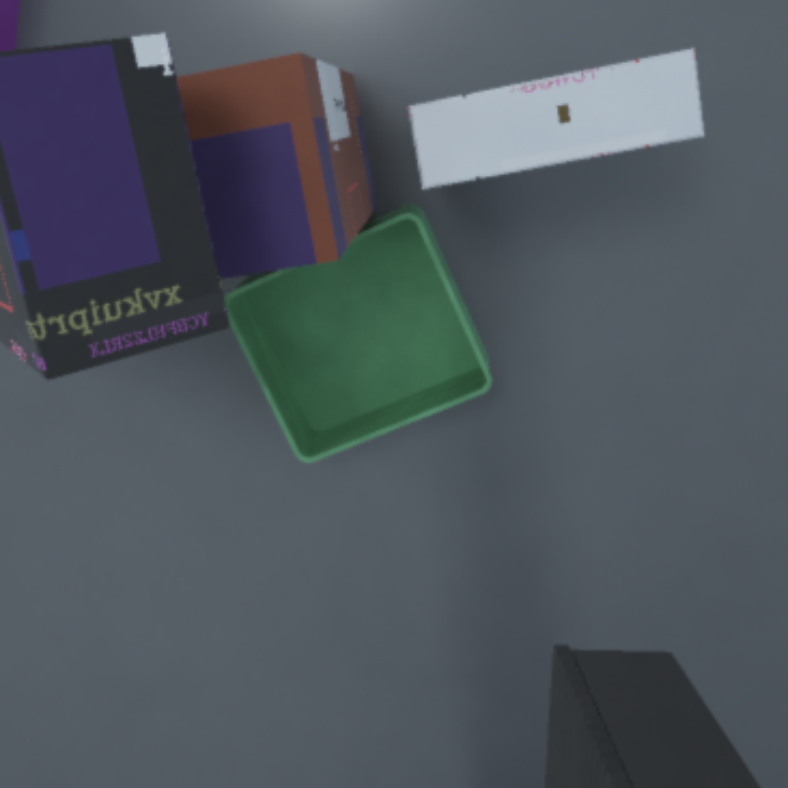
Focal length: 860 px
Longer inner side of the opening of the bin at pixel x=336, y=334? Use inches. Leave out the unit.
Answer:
3
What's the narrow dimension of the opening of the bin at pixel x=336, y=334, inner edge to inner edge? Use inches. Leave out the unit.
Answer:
3
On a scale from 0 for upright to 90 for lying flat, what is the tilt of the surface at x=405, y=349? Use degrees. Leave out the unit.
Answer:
90
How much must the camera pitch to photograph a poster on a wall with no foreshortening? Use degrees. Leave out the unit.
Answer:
71
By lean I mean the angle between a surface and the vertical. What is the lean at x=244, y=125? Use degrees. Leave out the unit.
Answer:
90
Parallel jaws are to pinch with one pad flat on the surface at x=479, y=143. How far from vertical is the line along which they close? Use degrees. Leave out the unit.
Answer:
0
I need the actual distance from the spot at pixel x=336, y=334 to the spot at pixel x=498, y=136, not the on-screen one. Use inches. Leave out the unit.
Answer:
6
